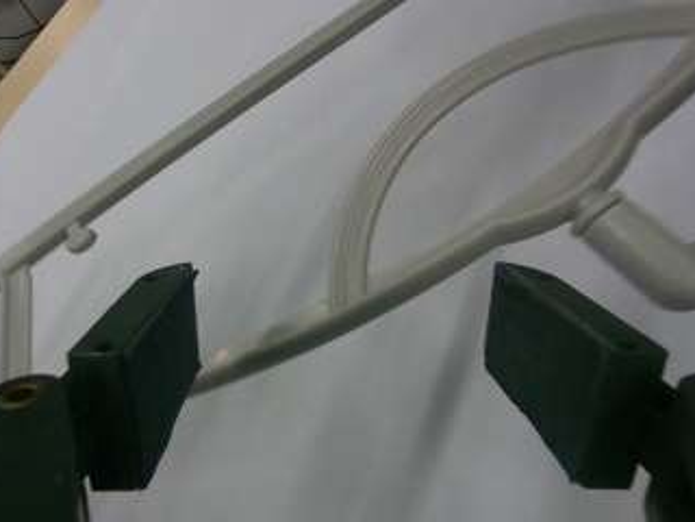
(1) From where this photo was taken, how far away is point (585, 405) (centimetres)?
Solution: ~7.7 centimetres
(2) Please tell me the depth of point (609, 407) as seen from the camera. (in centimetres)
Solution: ~7.3 centimetres
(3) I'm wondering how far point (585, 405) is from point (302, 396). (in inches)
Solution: ~5.1 inches
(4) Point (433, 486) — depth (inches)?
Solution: ~6.5 inches
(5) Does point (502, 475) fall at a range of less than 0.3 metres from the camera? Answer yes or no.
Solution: Yes
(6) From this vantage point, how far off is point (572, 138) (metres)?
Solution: ~0.213 metres
